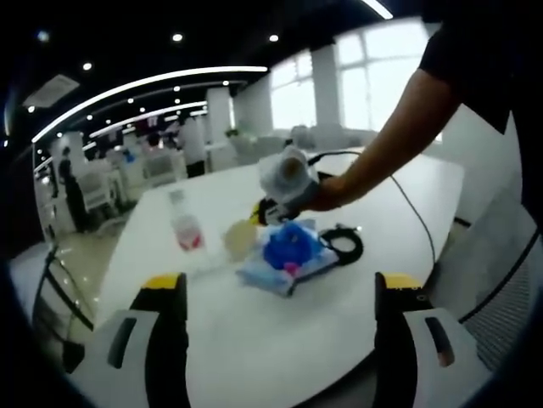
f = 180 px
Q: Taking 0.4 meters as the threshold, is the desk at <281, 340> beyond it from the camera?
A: no
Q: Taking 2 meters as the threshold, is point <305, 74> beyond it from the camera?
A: yes
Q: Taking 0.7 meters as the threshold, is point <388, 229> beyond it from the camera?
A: no
